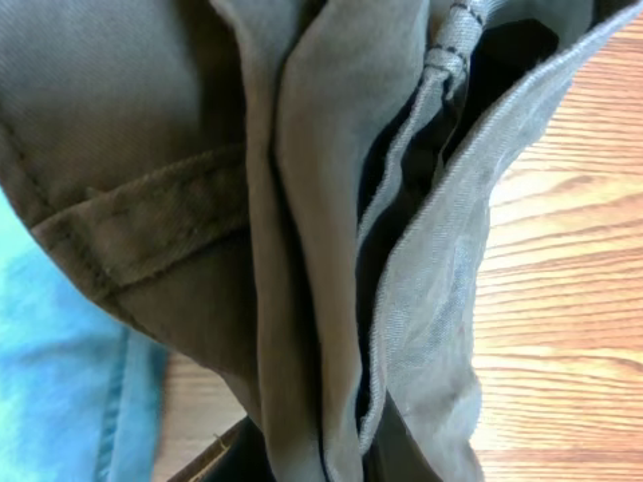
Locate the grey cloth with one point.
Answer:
(298, 201)

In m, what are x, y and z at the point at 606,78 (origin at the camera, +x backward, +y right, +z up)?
(-0.284, 0.189, 0.108)

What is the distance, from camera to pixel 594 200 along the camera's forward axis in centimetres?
29.0

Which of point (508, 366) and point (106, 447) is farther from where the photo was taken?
point (508, 366)

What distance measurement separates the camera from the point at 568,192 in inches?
11.36

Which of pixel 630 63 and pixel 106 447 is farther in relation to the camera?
pixel 630 63

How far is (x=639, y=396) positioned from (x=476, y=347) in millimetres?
128

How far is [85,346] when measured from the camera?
24.1 cm

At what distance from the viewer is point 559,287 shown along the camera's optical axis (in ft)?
0.961

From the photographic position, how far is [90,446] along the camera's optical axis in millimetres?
237

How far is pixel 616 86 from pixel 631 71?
14mm

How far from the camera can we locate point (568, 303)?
29.4cm

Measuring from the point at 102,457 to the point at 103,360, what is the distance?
2.07 inches

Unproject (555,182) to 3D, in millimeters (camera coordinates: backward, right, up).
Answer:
(-287, 156, 39)

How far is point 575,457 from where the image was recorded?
0.303m

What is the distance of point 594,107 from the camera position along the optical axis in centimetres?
28.5

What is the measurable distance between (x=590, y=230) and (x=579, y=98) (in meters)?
0.089
